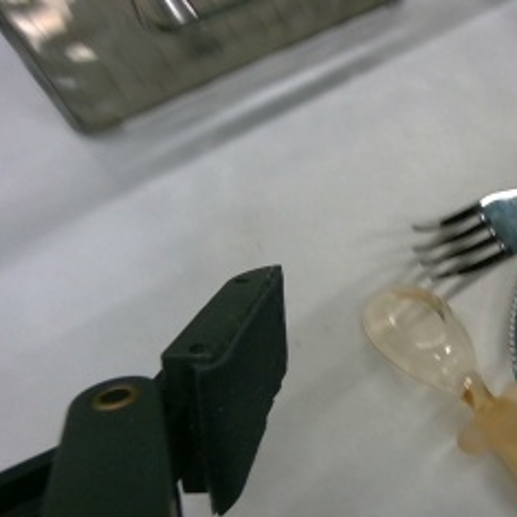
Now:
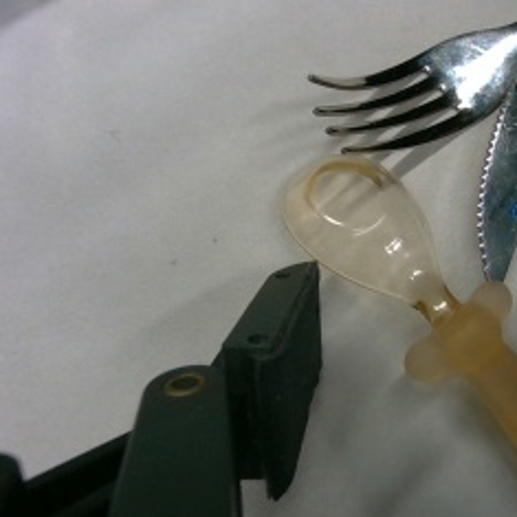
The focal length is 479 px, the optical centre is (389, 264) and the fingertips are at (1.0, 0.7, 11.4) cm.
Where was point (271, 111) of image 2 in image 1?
[368, 238]
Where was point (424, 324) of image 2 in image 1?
[467, 410]
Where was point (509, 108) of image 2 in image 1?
out of view
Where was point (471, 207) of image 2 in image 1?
[503, 323]
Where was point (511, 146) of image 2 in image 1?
out of view
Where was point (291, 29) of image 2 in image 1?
[385, 178]
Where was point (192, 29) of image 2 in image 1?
[316, 172]
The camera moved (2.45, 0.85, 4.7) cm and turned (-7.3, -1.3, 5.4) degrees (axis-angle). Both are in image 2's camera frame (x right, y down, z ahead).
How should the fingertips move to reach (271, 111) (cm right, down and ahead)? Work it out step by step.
Match in image 1: (368, 238)
Lens distortion: small
Without the rotation = (368, 238) rotated by (7.3, 1.3, -5.4) degrees = (373, 178)
Disparity in x = 373 - 271 = 102 px
Pixels from centre = 373 - 389 = -16 px
Depth = (focal length × move right - pixels from centre × move ahead) / disparity = (479 × 2.45 - (-16) × 4.7) / 102 = (1173.55 - (-75.2)) / 102 = 1248.75 / 102 = 12.2 cm
Right of the camera = (x - centre x) × depth / focal length = (271 - 389) × 12.2 / 479 = -3.0 cm
Down from the camera = (y - centre y) × depth / focal length = (111 - 264) × 12.2 / 479 = -3.9 cm
From the fingertips = (right, down, depth) - fingertips = (-3.0, -3.9, 12.2) - (1.0, 0.7, 11.4) = (-4.0, -4.6, 0.8) cm
Between the fingers? no
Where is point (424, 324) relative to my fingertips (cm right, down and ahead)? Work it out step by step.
Match in image 1: (467, 410)
Lens distortion: small
Without the rotation = (467, 410) rotated by (7.3, 1.3, -5.4) degrees = (486, 338)
Disparity in x = 486 - 424 = 62 px
Pixels from centre = 486 - 389 = 97 px
Depth = (focal length × move right - pixels from centre × move ahead) / disparity = (479 × 2.45 - 97 × 4.7) / 62 = (1173.55 - 455.9) / 62 = 717.65 / 62 = 11.6 cm
Right of the camera = (x - centre x) × depth / focal length = (424 - 389) × 11.6 / 479 = 0.8 cm
Down from the camera = (y - centre y) × depth / focal length = (324 - 264) × 11.6 / 479 = 1.5 cm
From the fingertips = (right, down, depth) - fingertips = (0.8, 1.5, 11.6) - (1.0, 0.7, 11.4) = (-0.2, 0.8, 0.2) cm
Between the fingers? yes
